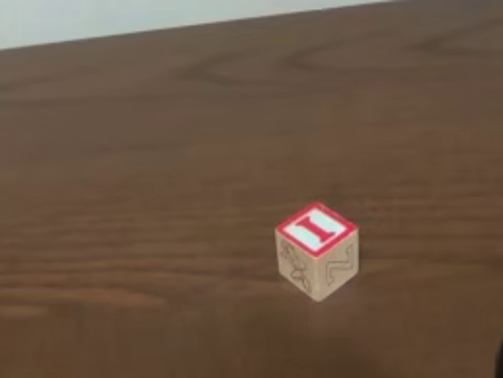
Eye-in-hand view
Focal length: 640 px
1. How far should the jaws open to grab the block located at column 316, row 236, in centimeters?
approximately 4.4 centimeters
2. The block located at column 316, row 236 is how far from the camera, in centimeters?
approximately 30.5 centimeters
